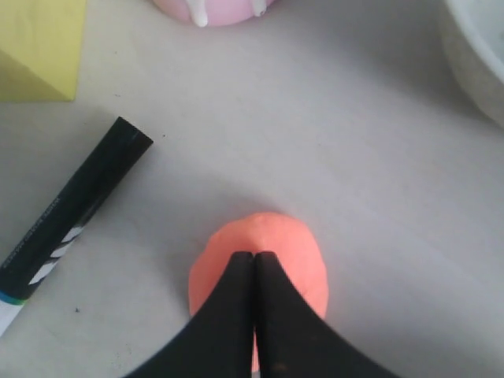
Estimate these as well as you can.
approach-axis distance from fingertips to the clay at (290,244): 0.012 m.
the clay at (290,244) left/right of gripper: Right.
